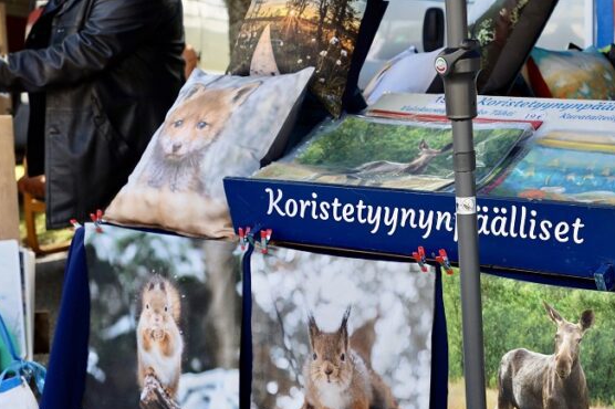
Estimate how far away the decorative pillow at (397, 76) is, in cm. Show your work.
Opposite edges: (363, 91), (437, 75)
Physical size ≈ 18.9 cm
Size in pixels = √((437 - 363)² + (91 - 75)²) = 76 px
Focal length ≈ 1190 px
Depth = focal length × physical size / size in pixels = 1190 × 18.9 / 76 = 295.9 cm
